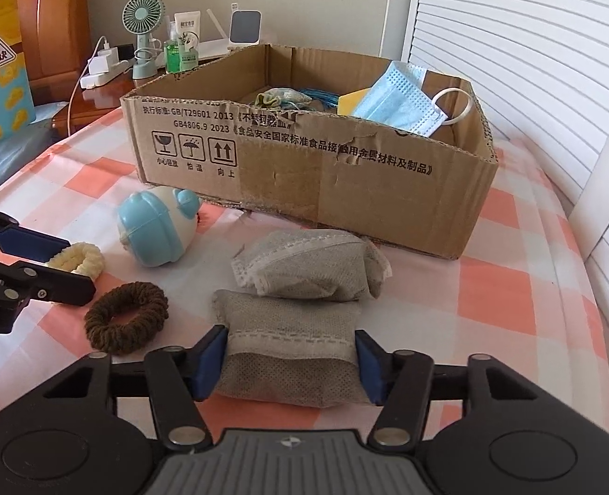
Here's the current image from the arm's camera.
**how much deeper in the frame is the blue face mask at x=400, y=103 than point x=467, y=380
Roughly is fine.**
Approximately 0.12m.

**Estimate depth: point x=168, y=219. Roughly is fine.**
It's 0.17m away.

**Give me the range from the camera to point x=168, y=198. Roughly is fine.**
0.18m, roughly.

**I want to know how far point x=549, y=248 is from the camera. Roughly is fine.**
I'd say 0.23m.

**Depth to point x=575, y=254, please. Roughly is fine.**
It's 0.23m away.

